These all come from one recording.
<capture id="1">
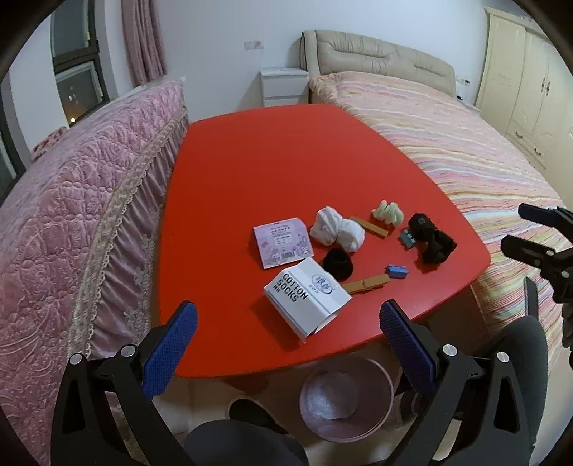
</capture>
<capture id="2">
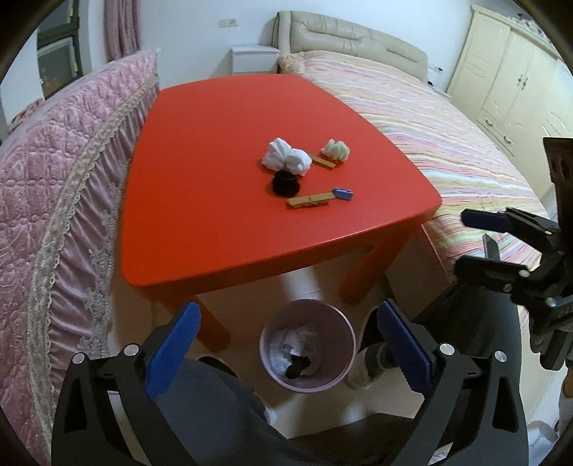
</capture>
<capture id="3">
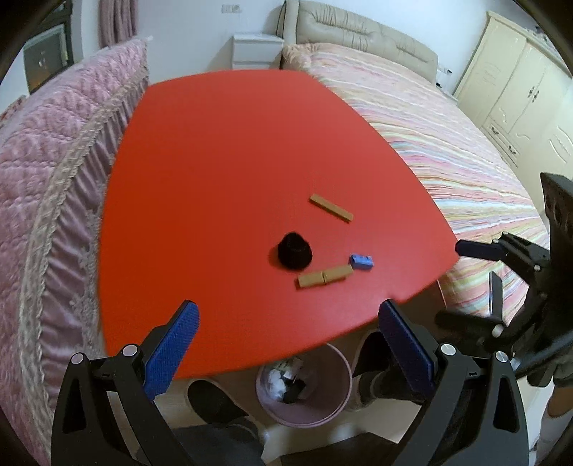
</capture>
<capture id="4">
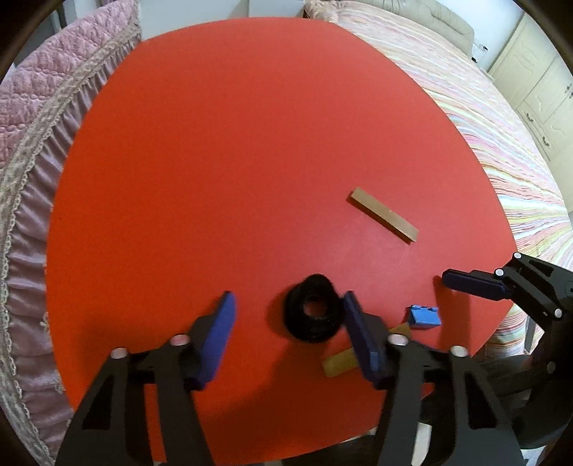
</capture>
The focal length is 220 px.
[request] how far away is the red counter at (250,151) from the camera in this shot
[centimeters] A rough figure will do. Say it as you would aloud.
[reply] Sixteen centimetres.
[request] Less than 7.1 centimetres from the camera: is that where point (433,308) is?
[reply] No.
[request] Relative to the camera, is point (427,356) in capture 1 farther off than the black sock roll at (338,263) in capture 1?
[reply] No.
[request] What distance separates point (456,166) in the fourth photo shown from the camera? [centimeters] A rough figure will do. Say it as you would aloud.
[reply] Twenty centimetres.
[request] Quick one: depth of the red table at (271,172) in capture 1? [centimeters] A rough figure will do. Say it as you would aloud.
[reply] Thirty-nine centimetres.
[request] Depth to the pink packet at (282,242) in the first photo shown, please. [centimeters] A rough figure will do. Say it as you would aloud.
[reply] Twenty-seven centimetres.
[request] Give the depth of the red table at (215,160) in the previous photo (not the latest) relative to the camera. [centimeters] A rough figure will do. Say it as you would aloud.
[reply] Twenty-nine centimetres.
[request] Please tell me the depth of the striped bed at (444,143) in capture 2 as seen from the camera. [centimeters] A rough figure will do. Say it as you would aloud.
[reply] Sixty-seven centimetres.
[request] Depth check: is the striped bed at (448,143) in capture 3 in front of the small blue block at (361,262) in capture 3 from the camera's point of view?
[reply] No.
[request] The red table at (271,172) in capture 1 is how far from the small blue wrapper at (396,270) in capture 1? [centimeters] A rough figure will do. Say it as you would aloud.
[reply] Twenty-seven centimetres.
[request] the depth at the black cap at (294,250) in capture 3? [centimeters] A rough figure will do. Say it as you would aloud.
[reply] Twenty-two centimetres.
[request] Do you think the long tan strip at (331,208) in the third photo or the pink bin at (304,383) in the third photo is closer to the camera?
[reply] The long tan strip.
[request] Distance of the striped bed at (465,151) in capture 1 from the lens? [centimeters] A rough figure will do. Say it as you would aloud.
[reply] Sixty-five centimetres.
